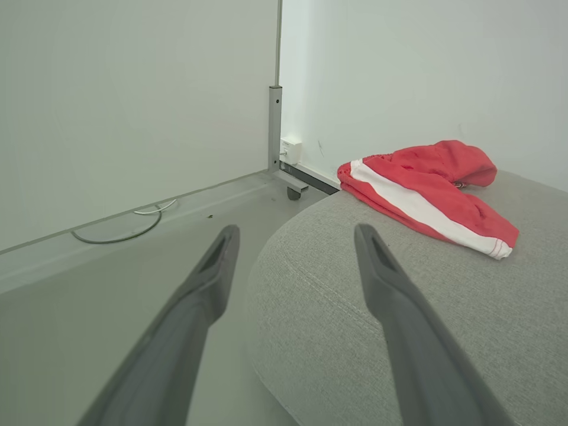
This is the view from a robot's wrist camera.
Is the spot at pixel (90, 167) nearer the camera than the garment at (429, 194) is? Answer yes or no.
no
If you measured from the camera, would the spot at pixel (440, 391) or the spot at pixel (147, 194) be closer?
Pretty sure it's the spot at pixel (440, 391).
Guess how far the spot at pixel (531, 409) is from the lens. I need it in inches.
Depth: 7.4 inches.
